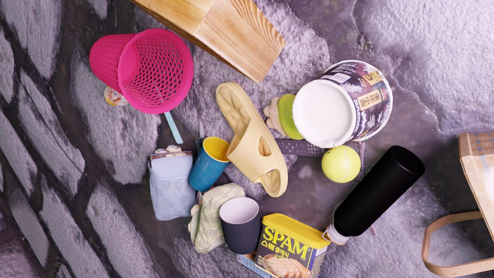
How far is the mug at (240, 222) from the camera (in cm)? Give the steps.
Edges: (240, 197), (240, 254)
Physical size across the view ≈ 12.5 cm
Size in pixels = 254 - 197 = 57 px
Focal length ≈ 350 px
Depth = focal length × physical size / size in pixels = 350 × 12.5 / 57 = 76.8 cm
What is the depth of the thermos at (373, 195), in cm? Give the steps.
Edges: (327, 240), (414, 153)
Physical size across the view ≈ 21.0 cm
Size in pixels = √((414 - 327)² + (240 - 153)²) = 123 px
Depth = focal length × physical size / size in pixels = 350 × 21.0 / 123 = 59.8 cm
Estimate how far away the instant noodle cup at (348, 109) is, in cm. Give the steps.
Edges: (292, 104), (393, 104)
Physical size across the view ≈ 15.9 cm
Size in pixels = 393 - 292 = 101 px
Depth = focal length × physical size / size in pixels = 350 × 15.9 / 101 = 55.1 cm
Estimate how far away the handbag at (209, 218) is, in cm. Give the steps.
Edges: (230, 183), (199, 253)
Physical size across the view ≈ 18.4 cm
Size in pixels = √((230 - 199)² + (253 - 183)²) = 77 px
Depth = focal length × physical size / size in pixels = 350 × 18.4 / 77 = 83.6 cm
